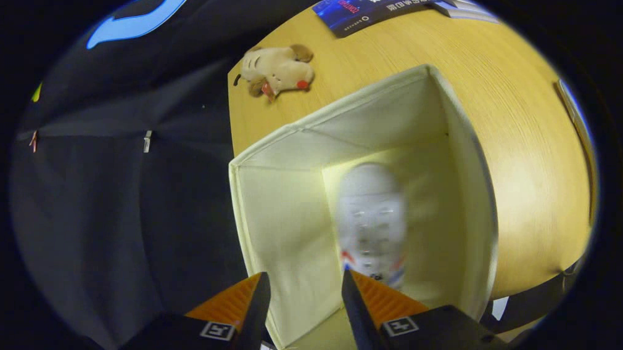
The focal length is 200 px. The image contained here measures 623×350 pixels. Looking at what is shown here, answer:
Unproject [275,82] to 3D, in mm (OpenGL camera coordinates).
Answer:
(-66, 203, -345)

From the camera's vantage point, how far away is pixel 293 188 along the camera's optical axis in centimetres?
25.2

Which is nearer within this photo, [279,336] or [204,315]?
[204,315]

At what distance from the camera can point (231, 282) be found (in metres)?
0.650

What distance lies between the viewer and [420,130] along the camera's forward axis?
18.0 centimetres

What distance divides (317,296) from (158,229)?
2.241 feet

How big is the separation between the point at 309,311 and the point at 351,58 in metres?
0.456

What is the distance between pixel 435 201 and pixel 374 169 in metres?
0.091

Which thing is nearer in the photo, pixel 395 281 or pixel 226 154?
pixel 395 281

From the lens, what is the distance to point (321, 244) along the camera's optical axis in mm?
264

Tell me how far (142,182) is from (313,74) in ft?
2.454

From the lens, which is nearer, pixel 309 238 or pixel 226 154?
pixel 309 238

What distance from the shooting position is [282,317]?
0.565 feet

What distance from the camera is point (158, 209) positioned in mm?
603

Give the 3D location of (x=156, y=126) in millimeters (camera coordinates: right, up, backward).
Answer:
(-674, 270, -679)

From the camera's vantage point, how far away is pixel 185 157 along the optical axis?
2.388 feet

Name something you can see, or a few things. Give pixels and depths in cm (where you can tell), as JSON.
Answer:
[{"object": "wooden table", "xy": [522, 119]}, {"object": "open storage box", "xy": [276, 212], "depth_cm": 22.2}]

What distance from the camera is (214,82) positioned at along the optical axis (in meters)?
0.697
